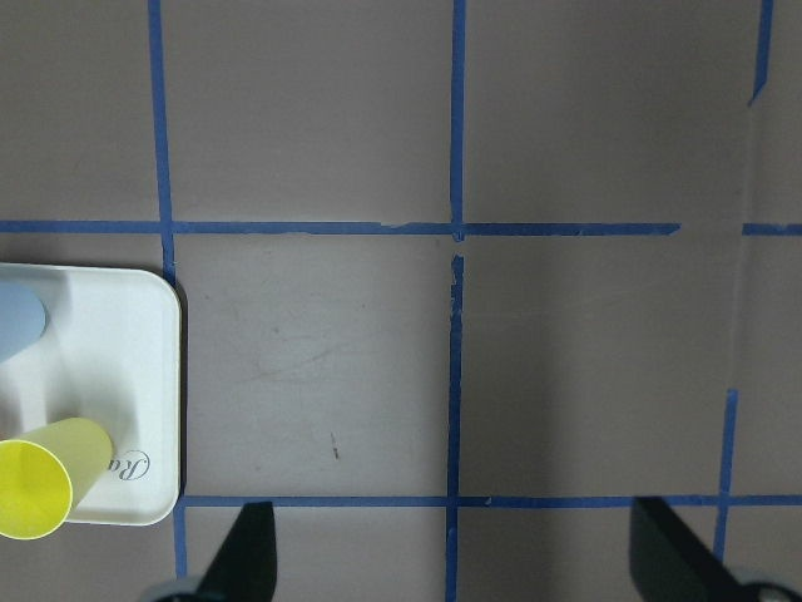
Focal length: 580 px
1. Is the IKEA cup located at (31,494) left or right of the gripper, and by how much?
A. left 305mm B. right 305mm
A. left 305mm
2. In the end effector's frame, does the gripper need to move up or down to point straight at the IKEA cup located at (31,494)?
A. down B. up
A. down
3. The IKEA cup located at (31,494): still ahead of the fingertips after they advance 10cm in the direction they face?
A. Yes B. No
A. Yes
